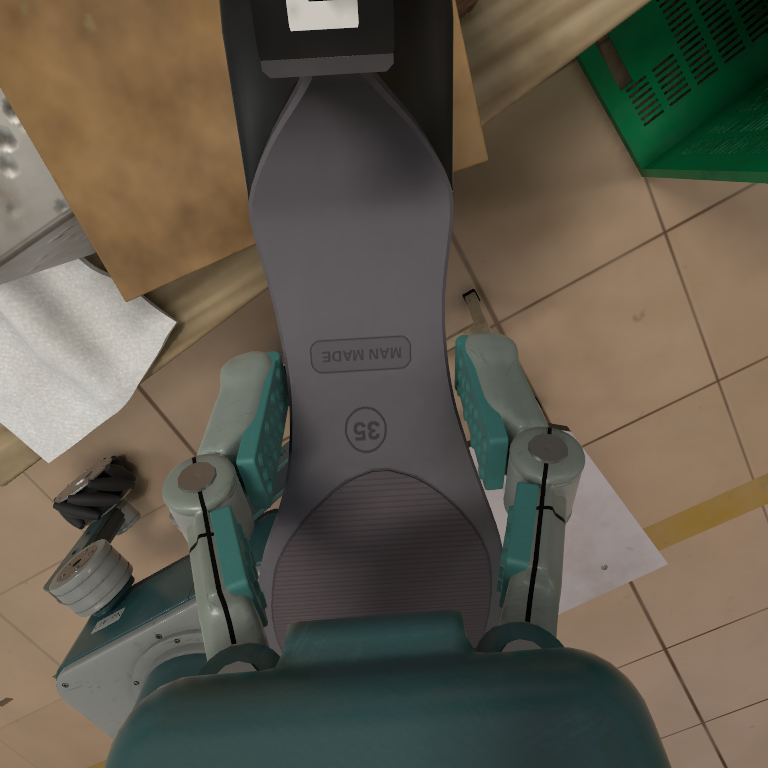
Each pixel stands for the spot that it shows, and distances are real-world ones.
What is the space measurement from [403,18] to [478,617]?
13.2cm

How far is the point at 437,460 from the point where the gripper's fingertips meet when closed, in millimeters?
22

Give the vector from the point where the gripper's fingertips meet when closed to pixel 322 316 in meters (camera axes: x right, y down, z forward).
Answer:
(-0.011, -0.017, -0.001)

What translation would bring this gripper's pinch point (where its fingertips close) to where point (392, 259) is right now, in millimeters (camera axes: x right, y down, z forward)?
(5, -30, -2)

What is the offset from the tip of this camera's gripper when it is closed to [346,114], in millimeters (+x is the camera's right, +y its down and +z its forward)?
(-4, -53, -21)

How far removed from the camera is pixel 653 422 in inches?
42.78

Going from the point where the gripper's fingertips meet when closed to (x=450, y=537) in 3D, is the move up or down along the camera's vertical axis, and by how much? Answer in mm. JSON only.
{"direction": "down", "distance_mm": 34}

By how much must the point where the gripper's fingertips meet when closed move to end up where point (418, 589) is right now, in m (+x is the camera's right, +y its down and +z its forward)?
(0.011, 0.048, 0.008)

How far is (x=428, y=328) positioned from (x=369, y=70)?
0.200 feet

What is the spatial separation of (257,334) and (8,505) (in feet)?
2.225

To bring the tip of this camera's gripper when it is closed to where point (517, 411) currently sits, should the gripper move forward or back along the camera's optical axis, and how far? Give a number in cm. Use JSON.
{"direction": "back", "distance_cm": 1.9}

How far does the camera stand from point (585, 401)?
1.064 metres

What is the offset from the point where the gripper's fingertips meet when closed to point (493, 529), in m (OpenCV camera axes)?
(0.028, 0.032, 0.003)

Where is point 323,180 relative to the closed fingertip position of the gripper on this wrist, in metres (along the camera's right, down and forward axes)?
(-0.010, -0.044, -0.010)

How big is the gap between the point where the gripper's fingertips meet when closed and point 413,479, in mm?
22

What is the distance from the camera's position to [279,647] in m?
0.139

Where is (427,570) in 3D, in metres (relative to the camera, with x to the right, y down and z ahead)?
(0.010, 0.044, 0.126)

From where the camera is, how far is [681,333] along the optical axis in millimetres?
1013

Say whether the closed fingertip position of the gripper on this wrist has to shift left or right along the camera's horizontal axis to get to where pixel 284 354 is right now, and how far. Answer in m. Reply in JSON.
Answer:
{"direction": "left", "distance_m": 0.020}

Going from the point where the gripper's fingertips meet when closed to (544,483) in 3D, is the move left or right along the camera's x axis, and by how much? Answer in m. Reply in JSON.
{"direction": "right", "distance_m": 0.030}
